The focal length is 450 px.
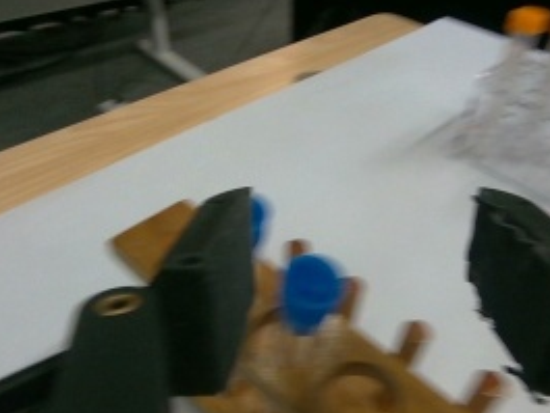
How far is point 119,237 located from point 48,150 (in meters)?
0.254

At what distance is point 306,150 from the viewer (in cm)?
36.4

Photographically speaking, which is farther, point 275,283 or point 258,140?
point 258,140

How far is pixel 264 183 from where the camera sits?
33.2cm

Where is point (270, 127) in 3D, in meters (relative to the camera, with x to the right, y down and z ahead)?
(-0.003, -0.067, 0.387)

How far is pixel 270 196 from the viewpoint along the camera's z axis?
1.056ft

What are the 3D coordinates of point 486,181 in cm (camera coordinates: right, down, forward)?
(16.7, -2.0, 33.9)

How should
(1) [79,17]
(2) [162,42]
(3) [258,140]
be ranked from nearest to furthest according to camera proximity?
(3) [258,140], (2) [162,42], (1) [79,17]

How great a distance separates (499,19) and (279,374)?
1.150m

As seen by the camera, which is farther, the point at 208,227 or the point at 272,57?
the point at 272,57

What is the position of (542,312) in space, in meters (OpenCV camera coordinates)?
(0.045, 0.018, 0.072)

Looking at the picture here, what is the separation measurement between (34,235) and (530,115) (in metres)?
0.339

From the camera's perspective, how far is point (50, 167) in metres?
0.372

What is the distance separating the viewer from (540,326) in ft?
0.237

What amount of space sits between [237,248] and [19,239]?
0.814 ft

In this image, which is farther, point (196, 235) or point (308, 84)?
point (308, 84)

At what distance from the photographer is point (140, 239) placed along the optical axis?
0.571ft

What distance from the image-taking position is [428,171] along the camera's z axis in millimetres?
348

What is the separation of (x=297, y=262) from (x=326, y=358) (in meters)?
0.039

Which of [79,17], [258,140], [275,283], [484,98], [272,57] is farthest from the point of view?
[79,17]

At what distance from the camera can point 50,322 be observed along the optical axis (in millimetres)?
246

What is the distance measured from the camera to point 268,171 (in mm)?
343

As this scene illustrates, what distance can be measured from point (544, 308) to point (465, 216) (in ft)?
0.838
